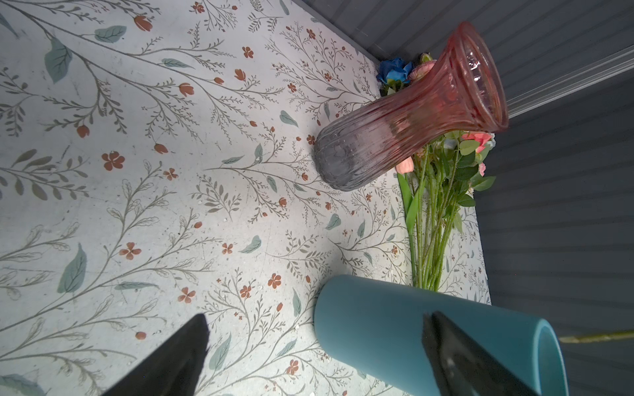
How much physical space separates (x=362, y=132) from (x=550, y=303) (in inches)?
27.05

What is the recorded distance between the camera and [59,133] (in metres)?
0.19

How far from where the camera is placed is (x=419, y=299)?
203 mm

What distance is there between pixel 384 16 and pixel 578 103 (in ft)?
1.88

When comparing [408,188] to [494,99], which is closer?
[494,99]

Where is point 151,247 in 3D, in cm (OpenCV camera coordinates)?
(-15.6, 4.3, 20.9)

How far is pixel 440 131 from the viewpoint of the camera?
22.9cm

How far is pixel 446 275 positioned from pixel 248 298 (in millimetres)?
455

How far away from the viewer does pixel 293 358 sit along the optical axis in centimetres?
26.6

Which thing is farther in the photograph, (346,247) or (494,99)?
(346,247)

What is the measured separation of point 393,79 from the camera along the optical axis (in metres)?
0.47

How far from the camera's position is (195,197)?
0.24 meters

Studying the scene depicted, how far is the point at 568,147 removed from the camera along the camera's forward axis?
582 millimetres

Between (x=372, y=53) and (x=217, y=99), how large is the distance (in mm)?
426

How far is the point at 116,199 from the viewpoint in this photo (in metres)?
0.20

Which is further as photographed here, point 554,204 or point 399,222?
point 554,204

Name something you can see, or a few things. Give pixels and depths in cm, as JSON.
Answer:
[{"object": "blue vase", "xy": [395, 329], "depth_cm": 19.7}, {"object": "bench", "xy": [137, 172], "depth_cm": 21.4}]

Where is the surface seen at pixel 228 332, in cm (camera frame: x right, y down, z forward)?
(-9.3, 13.1, 23.2)
